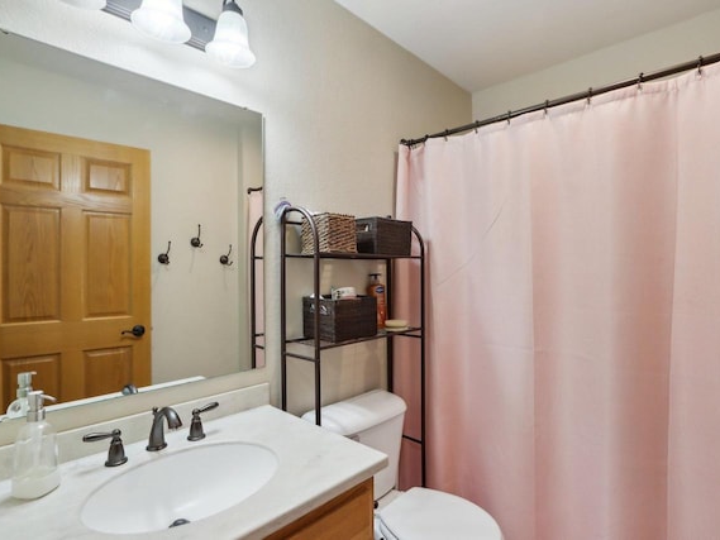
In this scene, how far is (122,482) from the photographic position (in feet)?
3.17

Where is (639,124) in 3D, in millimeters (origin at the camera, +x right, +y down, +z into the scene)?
(949, -493, 1353)

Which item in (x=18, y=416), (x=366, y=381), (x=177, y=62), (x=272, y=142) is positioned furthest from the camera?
(x=366, y=381)

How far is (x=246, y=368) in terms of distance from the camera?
4.56 feet

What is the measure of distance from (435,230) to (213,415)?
1163mm

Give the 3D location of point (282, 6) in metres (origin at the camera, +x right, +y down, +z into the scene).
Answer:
(-0.28, -0.95, 1.47)

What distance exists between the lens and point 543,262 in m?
1.58

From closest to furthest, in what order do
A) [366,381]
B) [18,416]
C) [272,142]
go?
[18,416], [272,142], [366,381]

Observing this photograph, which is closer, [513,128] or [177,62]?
[177,62]

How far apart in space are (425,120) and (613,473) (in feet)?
5.69

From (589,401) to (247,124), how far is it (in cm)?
156

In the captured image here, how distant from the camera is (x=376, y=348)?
73.4 inches

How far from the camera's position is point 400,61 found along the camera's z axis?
1944 millimetres

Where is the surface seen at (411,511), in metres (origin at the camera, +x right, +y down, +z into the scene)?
(0.19, 0.86, 1.45)

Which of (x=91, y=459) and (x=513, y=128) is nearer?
(x=91, y=459)

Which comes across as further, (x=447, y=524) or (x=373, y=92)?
(x=373, y=92)

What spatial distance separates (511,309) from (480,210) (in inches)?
17.1

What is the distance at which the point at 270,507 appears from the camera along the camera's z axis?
82 centimetres

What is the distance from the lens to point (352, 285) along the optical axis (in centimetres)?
175

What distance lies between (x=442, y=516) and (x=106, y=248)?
137 centimetres

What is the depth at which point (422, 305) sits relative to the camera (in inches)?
70.0

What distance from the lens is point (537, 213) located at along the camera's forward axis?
1.58 metres

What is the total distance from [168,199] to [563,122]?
1408mm
